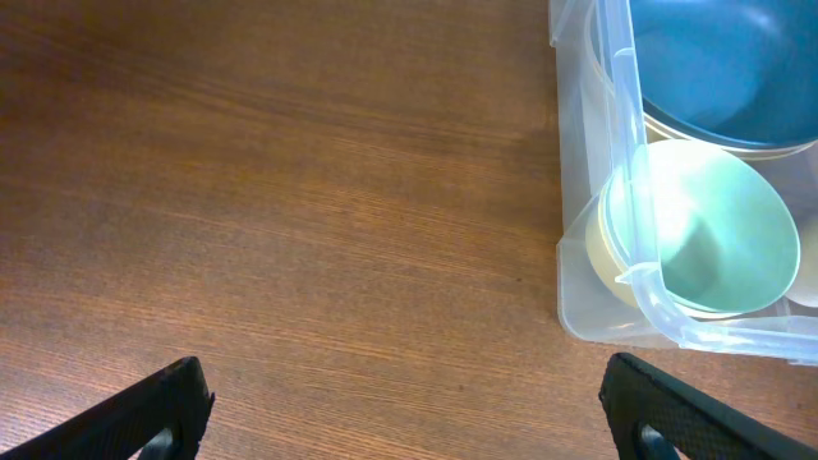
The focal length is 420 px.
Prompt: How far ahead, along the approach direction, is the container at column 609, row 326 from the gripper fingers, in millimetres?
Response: 152 millimetres

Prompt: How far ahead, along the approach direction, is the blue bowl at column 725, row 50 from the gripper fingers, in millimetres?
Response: 337 millimetres

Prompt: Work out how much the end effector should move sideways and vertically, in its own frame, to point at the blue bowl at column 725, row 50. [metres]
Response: 0.285 metres to the right, then 0.056 metres up

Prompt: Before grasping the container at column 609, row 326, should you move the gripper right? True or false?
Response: True

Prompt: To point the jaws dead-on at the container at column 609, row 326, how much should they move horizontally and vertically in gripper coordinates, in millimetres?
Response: 135 millimetres to the right, then 108 millimetres down

